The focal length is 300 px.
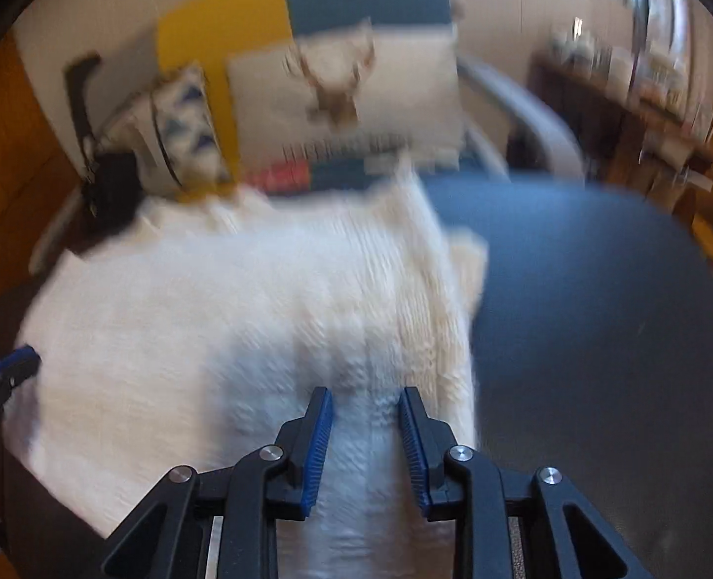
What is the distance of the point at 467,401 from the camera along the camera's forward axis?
0.111 m

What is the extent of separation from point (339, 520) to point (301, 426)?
0.048m

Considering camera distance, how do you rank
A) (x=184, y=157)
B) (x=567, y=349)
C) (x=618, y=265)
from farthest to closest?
(x=184, y=157) → (x=618, y=265) → (x=567, y=349)

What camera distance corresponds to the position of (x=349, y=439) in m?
0.111

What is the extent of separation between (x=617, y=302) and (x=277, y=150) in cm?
64.5

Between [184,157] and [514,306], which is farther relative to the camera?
[184,157]

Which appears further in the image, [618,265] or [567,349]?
[618,265]

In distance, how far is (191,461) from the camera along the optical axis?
10.9cm

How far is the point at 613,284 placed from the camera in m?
0.153

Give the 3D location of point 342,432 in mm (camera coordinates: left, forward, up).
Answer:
(6, 113, -57)

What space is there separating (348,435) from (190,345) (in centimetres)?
9.4

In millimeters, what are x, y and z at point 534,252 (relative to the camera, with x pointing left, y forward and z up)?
(-117, 177, 26)

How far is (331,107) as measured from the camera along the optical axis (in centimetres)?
53.5

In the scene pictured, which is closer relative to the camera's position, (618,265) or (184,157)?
(618,265)

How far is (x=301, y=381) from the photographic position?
0.126 m

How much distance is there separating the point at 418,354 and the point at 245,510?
0.091 m

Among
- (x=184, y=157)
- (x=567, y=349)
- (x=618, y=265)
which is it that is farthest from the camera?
(x=184, y=157)

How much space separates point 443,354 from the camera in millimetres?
121

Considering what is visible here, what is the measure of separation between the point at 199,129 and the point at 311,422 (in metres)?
0.745

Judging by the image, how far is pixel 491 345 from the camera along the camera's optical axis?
5.60 inches

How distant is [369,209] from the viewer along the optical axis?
0.188m

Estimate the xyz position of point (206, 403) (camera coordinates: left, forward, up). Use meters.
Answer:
(0.073, 0.126, -0.053)

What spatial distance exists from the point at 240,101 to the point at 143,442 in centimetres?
68.4
